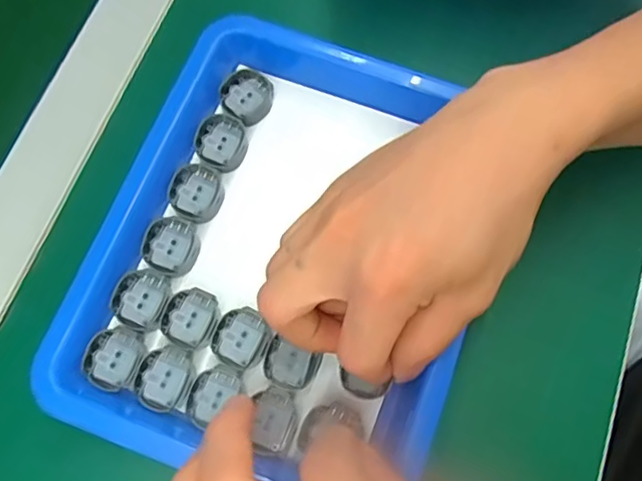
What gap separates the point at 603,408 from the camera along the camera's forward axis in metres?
0.281

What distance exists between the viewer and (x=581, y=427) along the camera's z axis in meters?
0.280

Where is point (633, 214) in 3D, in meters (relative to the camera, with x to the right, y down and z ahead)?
(0.156, -0.013, 0.283)

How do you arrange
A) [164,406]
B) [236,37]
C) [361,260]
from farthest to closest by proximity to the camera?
1. [236,37]
2. [164,406]
3. [361,260]

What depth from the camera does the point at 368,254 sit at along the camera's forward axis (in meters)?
0.200

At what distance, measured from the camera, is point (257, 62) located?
1.026 feet

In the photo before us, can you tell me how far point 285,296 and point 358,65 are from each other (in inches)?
5.49

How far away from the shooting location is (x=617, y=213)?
0.927 feet

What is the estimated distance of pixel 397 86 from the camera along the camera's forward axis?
0.971 feet

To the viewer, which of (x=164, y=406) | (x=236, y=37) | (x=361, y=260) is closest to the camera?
(x=361, y=260)

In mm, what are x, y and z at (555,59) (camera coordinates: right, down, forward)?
(98, -76, 238)

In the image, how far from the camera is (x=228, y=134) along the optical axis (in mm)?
302

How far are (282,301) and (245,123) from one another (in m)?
0.122

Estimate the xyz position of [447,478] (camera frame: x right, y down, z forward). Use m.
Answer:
(0.059, 0.112, 0.267)

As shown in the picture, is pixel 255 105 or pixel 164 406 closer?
pixel 164 406

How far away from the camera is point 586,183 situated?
11.00 inches

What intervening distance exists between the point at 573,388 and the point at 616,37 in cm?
16.7

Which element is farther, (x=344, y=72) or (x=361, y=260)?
(x=344, y=72)

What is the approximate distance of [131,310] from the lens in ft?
0.894

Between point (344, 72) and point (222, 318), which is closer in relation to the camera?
point (222, 318)

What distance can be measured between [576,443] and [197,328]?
0.631 ft

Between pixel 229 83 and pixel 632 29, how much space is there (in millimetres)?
199

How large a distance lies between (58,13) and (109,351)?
48.17 inches
